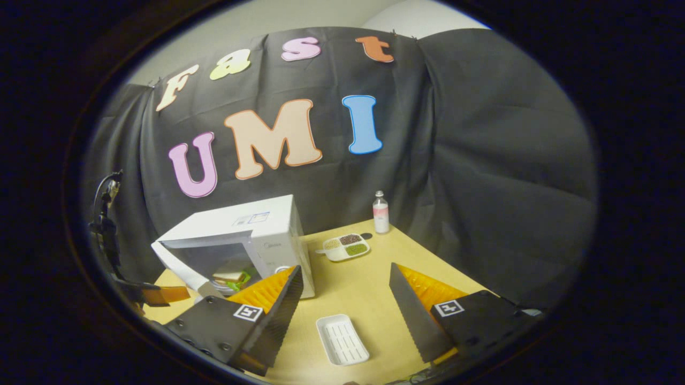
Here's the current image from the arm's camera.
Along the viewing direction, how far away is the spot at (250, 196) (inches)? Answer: ~25.7 inches
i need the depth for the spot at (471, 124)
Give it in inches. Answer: ~20.6 inches
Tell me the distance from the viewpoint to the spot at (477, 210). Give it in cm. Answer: ~61.6 centimetres
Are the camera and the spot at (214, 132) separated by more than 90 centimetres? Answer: No
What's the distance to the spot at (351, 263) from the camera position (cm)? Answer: ~52.8 centimetres
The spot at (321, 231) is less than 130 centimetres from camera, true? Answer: Yes
